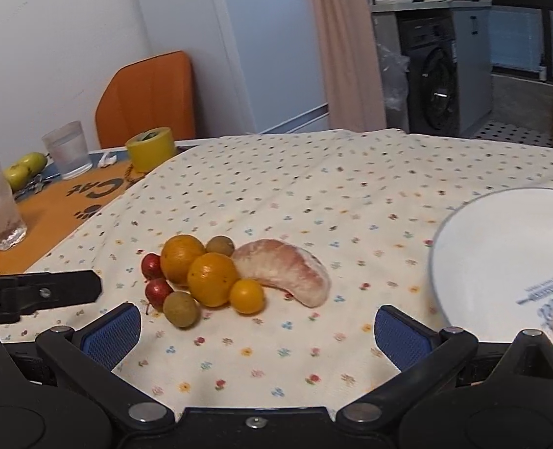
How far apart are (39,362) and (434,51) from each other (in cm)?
192.3

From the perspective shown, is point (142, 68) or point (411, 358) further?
point (142, 68)

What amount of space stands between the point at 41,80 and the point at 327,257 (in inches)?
49.63

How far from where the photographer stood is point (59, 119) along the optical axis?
1119 millimetres

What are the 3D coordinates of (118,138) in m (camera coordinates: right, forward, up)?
(-0.573, 1.218, 0.315)

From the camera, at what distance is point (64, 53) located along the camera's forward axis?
3.452 feet

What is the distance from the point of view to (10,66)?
3.042 feet

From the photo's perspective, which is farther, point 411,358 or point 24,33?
point 24,33

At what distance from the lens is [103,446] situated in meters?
0.04

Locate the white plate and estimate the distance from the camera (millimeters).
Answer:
[491,239], 244 millimeters

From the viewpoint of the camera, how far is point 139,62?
1177 mm

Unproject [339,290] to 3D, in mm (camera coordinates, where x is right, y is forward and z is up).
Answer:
(46, 262, -48)

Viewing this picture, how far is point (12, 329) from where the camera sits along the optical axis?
0.28 meters

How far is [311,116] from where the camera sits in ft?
3.91

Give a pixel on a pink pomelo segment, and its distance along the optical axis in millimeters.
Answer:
(285,270), 271 millimeters

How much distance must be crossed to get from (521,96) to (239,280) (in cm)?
269.1

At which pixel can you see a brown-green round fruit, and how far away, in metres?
(180, 309), 0.250 metres

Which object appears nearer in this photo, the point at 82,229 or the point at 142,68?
the point at 82,229

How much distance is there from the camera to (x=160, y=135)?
55.3cm

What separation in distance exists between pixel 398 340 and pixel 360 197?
26.5 cm
